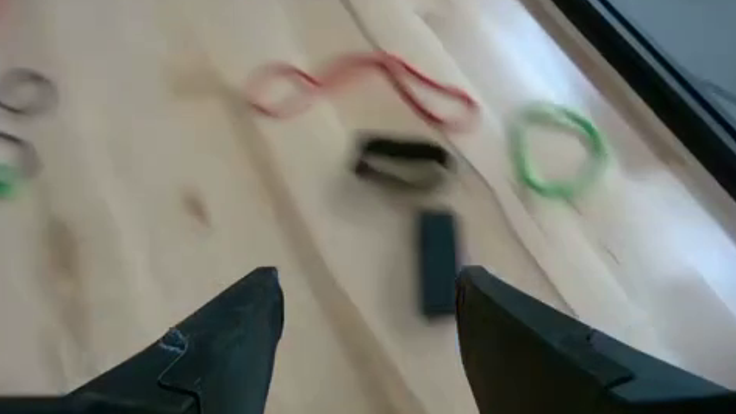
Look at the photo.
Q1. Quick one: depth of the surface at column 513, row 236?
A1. I'd estimate 272 mm.

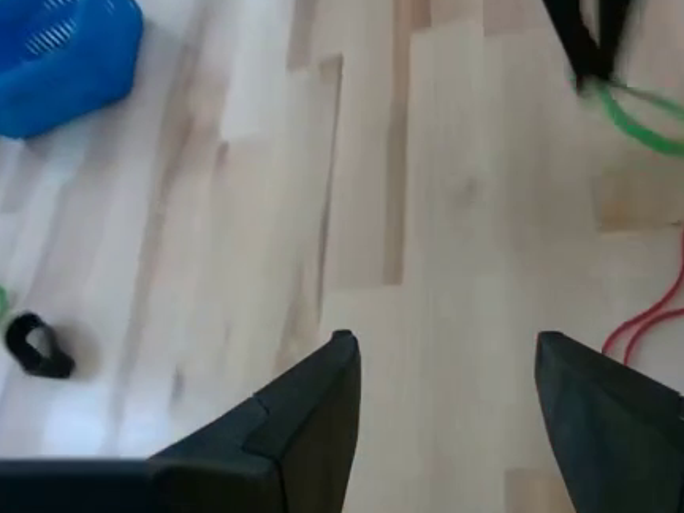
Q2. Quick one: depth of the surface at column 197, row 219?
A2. I'd estimate 323 mm.

